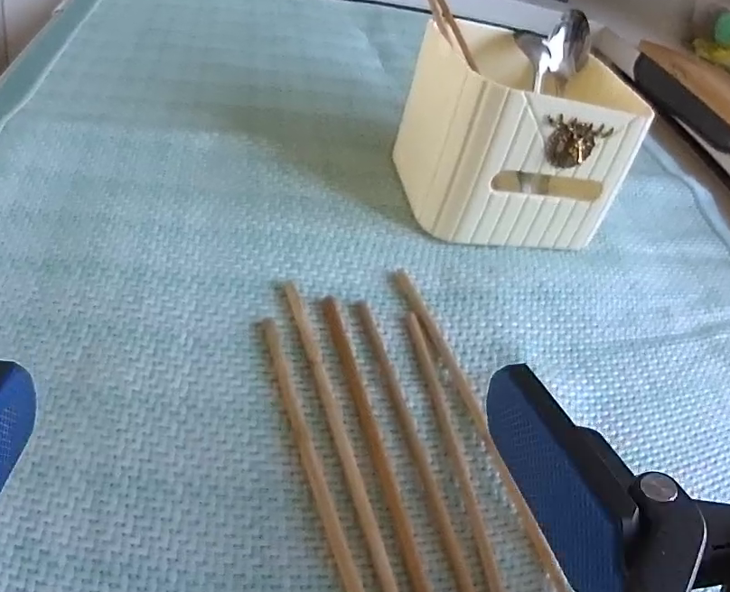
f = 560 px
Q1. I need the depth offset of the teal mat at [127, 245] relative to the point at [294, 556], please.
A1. 9.7 cm

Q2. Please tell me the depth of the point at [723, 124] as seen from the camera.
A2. 60.1 cm

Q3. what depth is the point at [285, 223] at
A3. 36.7 cm

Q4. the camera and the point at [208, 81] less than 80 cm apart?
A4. yes

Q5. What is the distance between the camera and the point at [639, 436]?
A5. 31.0 cm

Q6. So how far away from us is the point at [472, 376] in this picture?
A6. 31.4 cm

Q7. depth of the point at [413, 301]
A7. 34.2 cm

